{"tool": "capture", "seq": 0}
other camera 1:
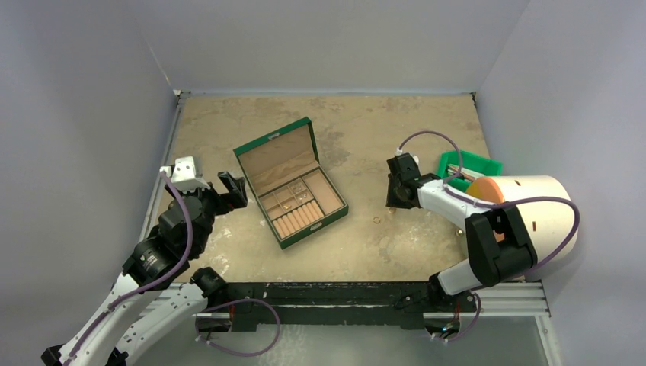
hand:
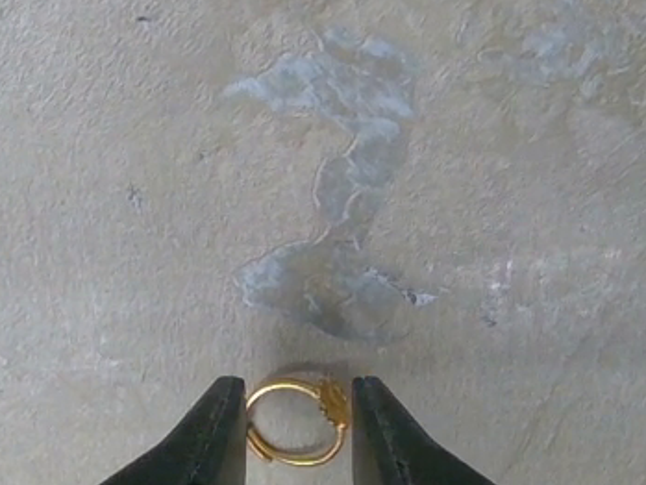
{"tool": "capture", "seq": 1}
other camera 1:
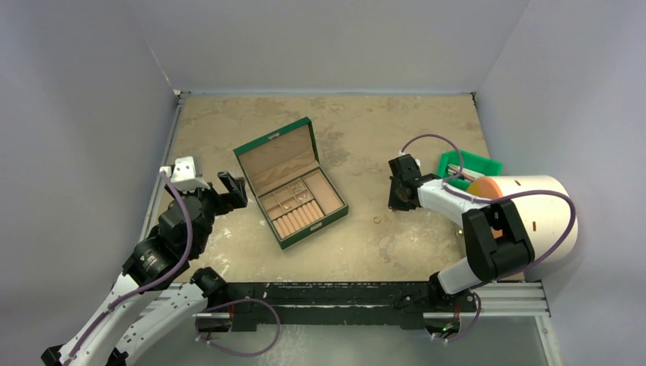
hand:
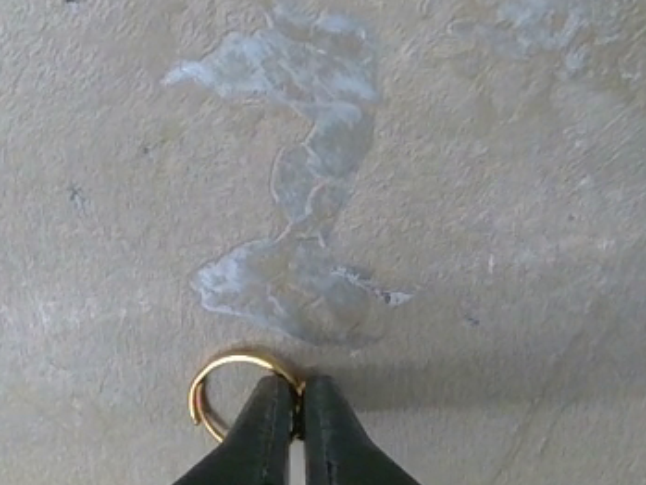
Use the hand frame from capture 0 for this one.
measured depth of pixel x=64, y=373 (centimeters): 16.3
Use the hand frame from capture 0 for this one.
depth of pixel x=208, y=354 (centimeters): 16.2
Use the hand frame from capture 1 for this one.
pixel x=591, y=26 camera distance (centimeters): 12.6
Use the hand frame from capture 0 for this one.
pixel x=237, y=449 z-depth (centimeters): 12.7
